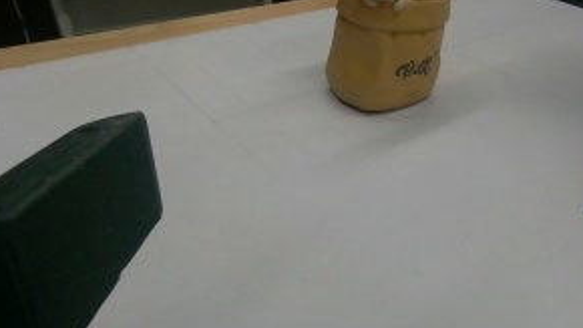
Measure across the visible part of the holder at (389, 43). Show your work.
True size ≈ 7.3 cm
Opposite edges: (335, 34), (438, 52)
Size in pixels = √((438 − 335)² + (52 − 34)²) = 105 px
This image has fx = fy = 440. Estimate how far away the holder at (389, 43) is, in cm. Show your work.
Depth = focal length × true size / size in pixels = 440 × 7.3 / 105 = 30.6 cm
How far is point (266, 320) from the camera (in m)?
0.17
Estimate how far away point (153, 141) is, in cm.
26.2
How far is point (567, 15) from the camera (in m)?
0.55
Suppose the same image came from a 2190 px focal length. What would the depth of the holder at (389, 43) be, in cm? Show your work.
Depth = focal length × true size / size in pixels = 2190 × 7.3 / 105 = 152.3 cm
